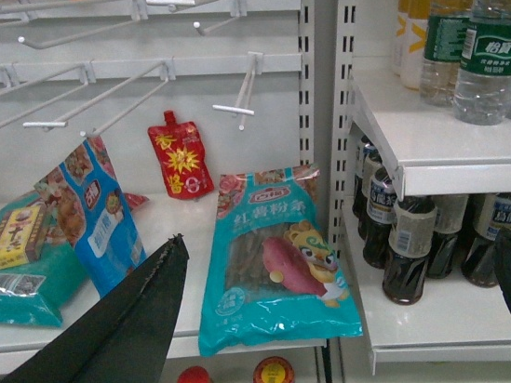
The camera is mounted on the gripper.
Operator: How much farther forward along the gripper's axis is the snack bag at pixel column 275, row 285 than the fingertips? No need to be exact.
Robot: About 275 mm
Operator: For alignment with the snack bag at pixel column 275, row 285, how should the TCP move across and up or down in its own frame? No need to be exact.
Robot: 43 mm left; 316 mm down
